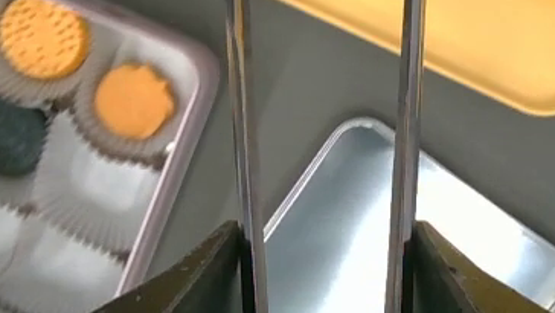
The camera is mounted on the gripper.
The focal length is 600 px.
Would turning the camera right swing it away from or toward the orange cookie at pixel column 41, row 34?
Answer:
Away from.
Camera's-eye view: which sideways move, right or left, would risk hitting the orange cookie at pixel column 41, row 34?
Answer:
Left.
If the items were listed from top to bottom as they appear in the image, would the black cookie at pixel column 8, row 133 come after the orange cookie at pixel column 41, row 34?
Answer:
Yes.
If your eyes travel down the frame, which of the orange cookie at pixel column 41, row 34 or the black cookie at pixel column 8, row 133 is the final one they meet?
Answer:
The black cookie.
